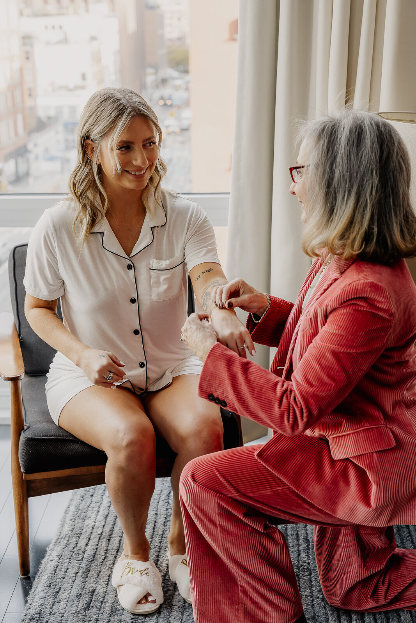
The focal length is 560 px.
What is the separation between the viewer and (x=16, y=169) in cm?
264

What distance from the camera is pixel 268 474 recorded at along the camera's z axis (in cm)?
137

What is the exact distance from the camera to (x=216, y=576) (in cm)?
144

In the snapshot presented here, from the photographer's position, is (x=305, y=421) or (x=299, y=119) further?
(x=299, y=119)

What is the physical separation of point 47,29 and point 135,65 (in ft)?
1.33

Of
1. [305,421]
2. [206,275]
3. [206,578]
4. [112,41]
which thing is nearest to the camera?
[305,421]

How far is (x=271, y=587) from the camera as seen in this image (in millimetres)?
1396

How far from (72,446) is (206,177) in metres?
1.49

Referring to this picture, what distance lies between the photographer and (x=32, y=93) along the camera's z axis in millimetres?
2537

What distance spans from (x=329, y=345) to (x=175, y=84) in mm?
1786

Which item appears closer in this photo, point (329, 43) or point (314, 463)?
point (314, 463)

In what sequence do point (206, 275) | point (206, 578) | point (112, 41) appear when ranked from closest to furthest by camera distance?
1. point (206, 578)
2. point (206, 275)
3. point (112, 41)

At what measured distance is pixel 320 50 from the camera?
6.72 feet

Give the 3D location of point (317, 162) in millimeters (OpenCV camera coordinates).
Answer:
(240, -326, 1237)

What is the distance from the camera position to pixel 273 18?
2.07 m

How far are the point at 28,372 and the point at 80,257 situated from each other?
61cm

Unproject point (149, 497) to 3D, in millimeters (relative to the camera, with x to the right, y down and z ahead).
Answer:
(-171, 544, 1649)

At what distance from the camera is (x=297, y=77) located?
2.10 metres

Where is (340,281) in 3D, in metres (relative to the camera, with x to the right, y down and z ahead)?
(0.29, -0.07, 1.26)

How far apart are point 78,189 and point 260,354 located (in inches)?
42.2

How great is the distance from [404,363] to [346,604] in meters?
0.77

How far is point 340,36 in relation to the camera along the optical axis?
6.56 feet

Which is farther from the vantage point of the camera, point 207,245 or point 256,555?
point 207,245
